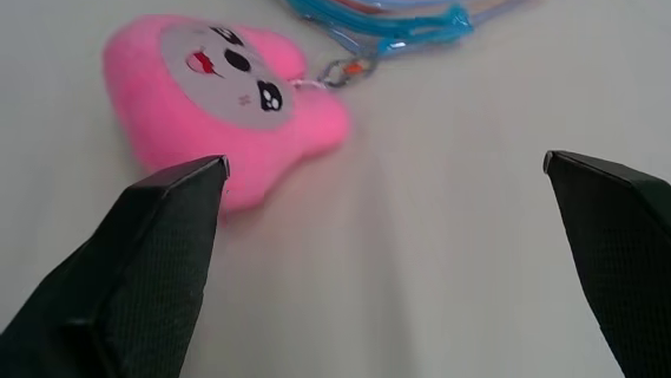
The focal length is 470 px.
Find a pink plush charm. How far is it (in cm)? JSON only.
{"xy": [197, 89], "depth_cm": 16.8}
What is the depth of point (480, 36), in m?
0.28
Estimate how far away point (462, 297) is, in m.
0.19
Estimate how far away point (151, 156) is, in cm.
16.6
